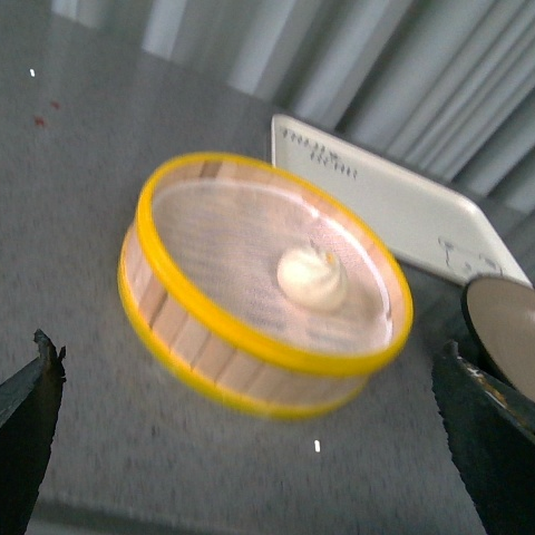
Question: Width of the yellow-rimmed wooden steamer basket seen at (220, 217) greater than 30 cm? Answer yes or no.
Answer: no

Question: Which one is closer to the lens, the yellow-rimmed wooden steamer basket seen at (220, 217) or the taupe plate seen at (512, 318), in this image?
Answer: the yellow-rimmed wooden steamer basket

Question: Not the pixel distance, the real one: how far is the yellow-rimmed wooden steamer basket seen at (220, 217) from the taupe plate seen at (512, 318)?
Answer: around 32.7 cm

